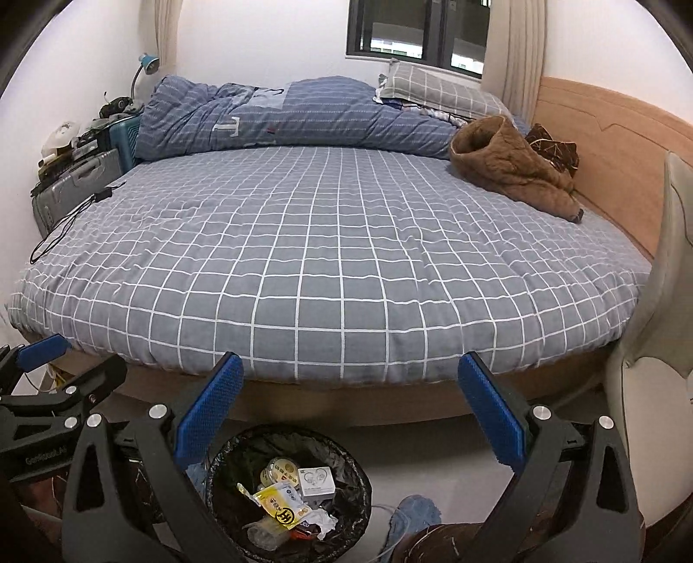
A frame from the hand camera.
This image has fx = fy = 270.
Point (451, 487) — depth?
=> 50.7 centimeters
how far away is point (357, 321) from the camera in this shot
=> 28.7 centimeters
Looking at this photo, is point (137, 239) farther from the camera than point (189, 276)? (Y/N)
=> Y
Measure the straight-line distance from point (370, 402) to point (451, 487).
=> 44.7 centimeters
